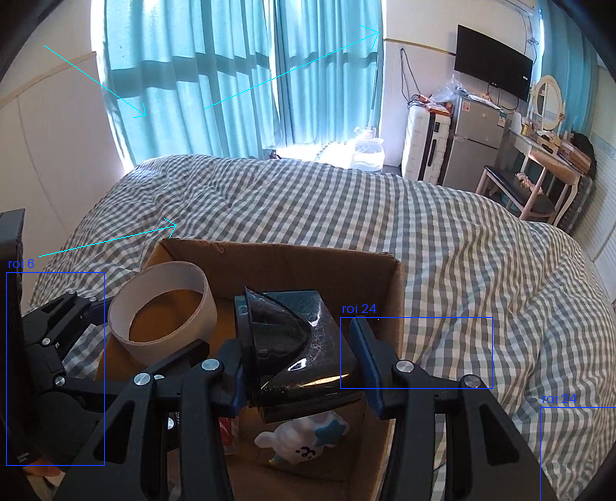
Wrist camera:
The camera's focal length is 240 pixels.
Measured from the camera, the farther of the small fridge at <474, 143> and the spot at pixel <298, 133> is the spot at pixel <298, 133>.
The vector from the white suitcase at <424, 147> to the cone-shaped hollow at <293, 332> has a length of 175.0 cm.
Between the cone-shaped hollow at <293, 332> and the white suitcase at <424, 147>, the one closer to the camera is the cone-shaped hollow.
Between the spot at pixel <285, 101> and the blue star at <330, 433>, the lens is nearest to the blue star at <330, 433>.
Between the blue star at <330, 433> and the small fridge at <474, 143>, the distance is 187.2 cm.
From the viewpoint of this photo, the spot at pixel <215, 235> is 34.0 cm away.
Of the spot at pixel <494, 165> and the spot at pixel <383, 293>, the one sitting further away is the spot at pixel <494, 165>.
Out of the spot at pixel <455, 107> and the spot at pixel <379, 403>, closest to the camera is the spot at pixel <379, 403>.
